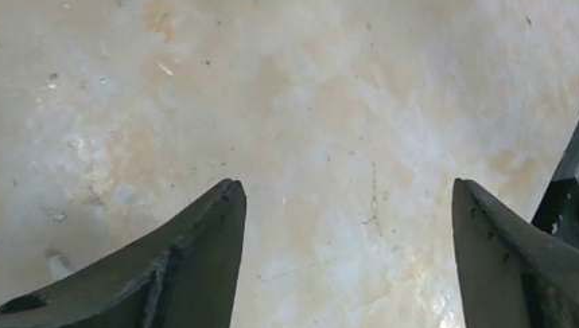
Looking through the camera, the spot at pixel x=263, y=20 is about 22.6 cm away.
The real-world distance between the spot at pixel x=547, y=171 and the spot at pixel x=247, y=253 is approximately 23.2 cm.
The range from the camera to the spot at pixel x=500, y=69 is 33.4 cm.
Taking depth into account, the spot at pixel x=23, y=125 and the spot at pixel x=263, y=20 are 9.6 cm apart.
Looking through the camera, the spot at pixel x=80, y=23 is about 18.1 cm away.
